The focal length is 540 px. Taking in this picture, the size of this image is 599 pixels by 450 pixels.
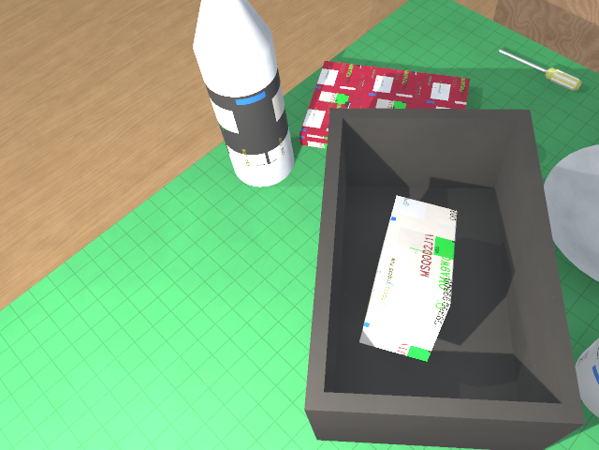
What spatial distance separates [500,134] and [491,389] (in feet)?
0.827

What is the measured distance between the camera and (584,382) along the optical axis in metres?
0.471

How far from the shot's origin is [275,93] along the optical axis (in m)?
0.555

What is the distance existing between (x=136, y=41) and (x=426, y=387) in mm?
1966

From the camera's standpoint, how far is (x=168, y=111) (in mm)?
1901

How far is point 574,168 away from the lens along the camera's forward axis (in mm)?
605

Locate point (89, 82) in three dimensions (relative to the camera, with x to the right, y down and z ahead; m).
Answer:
(-0.764, -0.520, 2.018)

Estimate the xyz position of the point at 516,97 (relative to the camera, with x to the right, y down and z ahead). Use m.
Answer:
(0.284, -0.166, 0.692)

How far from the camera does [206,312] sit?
1.899ft

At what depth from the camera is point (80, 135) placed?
1.881m

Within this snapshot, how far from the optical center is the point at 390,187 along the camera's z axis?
634mm

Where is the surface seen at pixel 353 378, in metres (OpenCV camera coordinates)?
(0.052, 0.149, 0.522)

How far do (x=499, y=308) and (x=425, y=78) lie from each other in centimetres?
32.2

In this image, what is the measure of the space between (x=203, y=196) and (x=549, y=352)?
16.55 inches

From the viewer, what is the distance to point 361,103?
0.687 m

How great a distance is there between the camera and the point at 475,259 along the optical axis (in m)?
0.574

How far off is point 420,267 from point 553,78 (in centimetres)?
40.2
